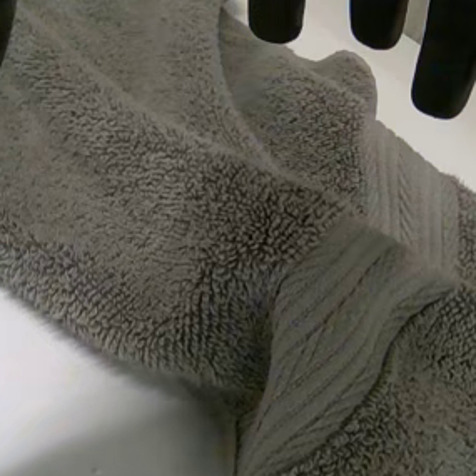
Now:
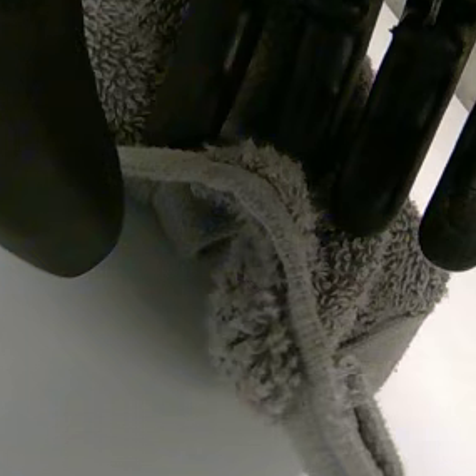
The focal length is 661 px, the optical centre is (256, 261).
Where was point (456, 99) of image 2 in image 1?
out of view
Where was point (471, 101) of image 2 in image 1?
out of view
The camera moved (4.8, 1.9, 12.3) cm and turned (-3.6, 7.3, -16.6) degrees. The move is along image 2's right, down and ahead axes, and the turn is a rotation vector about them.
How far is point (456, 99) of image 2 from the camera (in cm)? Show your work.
Same point in image 1: out of view, so can't triangulate
Depth by eye: about 56.6 cm
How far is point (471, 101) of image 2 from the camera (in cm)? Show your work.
Same point in image 1: out of view, so can't triangulate
Depth by eye: about 56.0 cm
